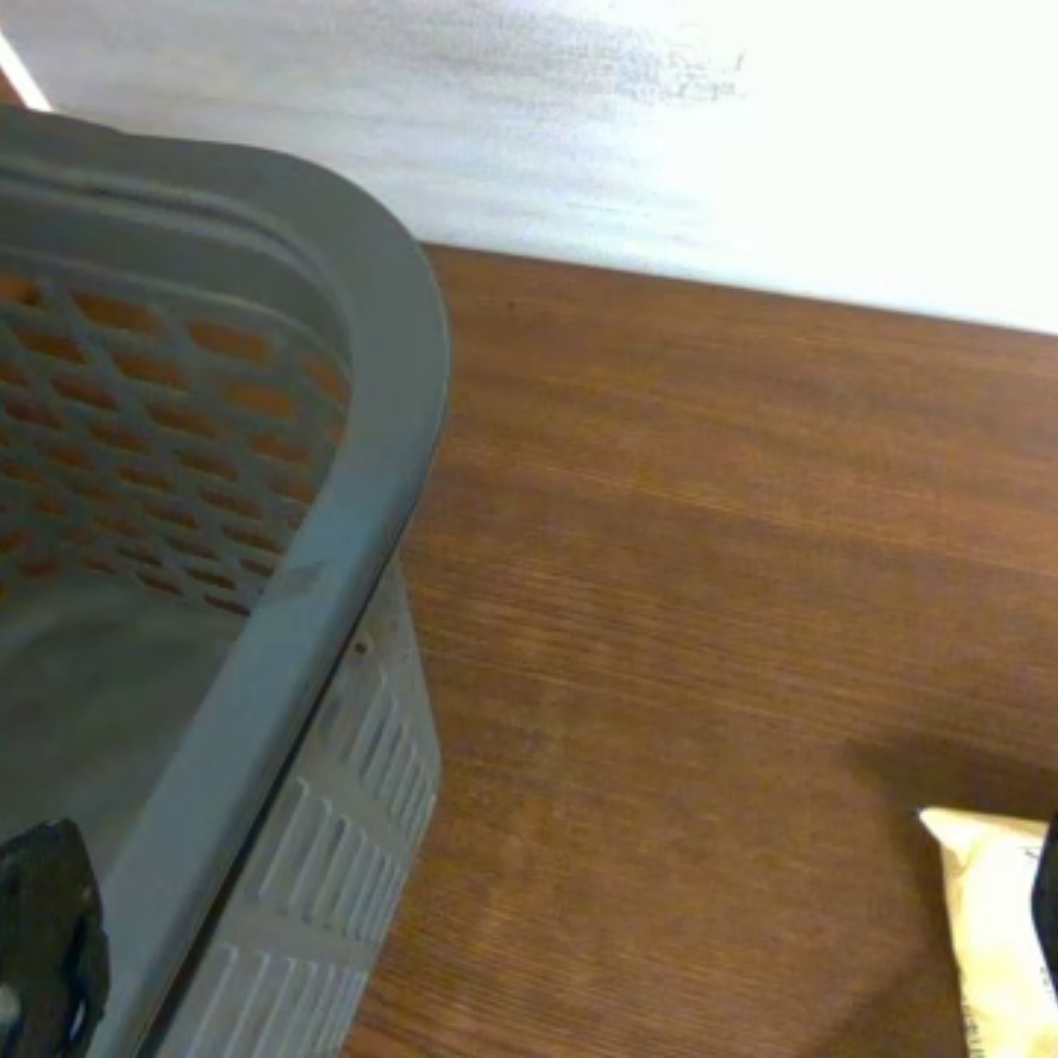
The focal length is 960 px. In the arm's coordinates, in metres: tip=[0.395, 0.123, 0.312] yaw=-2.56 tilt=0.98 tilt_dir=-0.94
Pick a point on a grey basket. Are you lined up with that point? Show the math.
Grey basket: at (36, 412)
Where the gripper would land if lowered straight down: (631, 1028)
Error right in the image ≈ -0.195 m
Error up in the image ≈ 0.177 m
Image right, in the arm's axes = (cos(yaw), sin(yaw)) = (cos(-2.56), sin(-2.56)) = (-0.836, -0.549)
Image up, in the arm's axes = (-sin(yaw), cos(yaw)) = (0.549, -0.836)
Move = error right × image right + error up × image up = -0.195 × (-0.836, -0.549) + 0.177 × (0.549, -0.836) = (0.260, -0.041) m
Goal = tip + move = (0.395, 0.123) + (0.260, -0.041) = (0.655, 0.082) m
Length of the move = √(0.260² + (-0.041)²) = 0.263 m
Lined up (within 0.02 m)? 0.263 ≥ 0.02, so no
